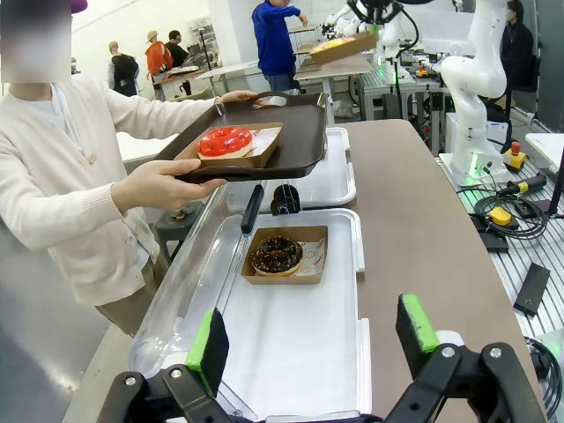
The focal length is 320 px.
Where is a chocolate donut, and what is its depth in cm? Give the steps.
Position in the image: (275, 254)
Edges: (253, 254), (302, 254)
Size in the image = 302 − 253 = 49 px
True size ≈ 8.8 cm
Distance = focal length × true size ÷ size in the image = 320 × 8.8 ÷ 49 = 57.5 cm
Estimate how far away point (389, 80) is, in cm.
222.7
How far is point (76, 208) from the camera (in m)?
0.393
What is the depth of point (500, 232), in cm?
69.9
